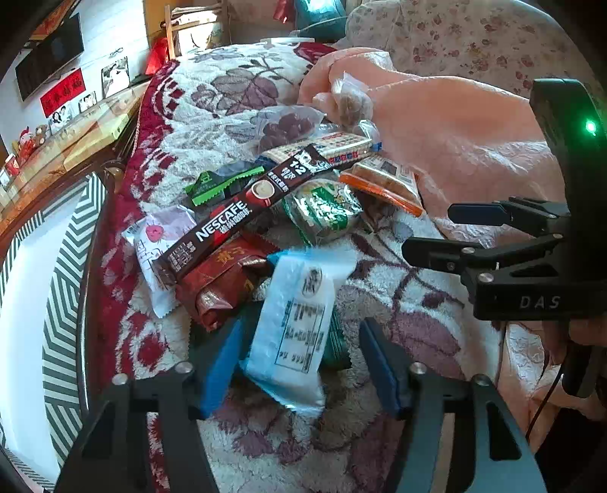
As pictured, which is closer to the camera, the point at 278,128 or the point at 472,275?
the point at 472,275

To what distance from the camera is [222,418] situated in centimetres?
11.1

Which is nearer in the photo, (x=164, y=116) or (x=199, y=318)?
(x=199, y=318)

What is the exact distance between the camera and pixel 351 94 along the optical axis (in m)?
0.21

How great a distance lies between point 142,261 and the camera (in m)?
0.14

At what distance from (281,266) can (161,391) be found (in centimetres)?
8.2

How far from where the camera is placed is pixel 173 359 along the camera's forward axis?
5.08 inches

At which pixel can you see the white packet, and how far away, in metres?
(300, 322), 0.108 metres

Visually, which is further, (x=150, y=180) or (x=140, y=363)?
(x=150, y=180)

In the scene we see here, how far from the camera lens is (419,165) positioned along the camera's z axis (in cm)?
23.9

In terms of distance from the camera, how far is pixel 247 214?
0.15m

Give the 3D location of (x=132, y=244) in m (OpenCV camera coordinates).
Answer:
(-0.127, -0.013, 0.144)

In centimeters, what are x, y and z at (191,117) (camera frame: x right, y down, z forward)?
(-21.1, -28.1, 35.4)

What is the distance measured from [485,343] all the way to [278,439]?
0.18 metres

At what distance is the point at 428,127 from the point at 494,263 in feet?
0.77

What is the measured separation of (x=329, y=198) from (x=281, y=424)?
15.8 cm

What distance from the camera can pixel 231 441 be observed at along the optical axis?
102 mm

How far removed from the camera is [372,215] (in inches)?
8.02
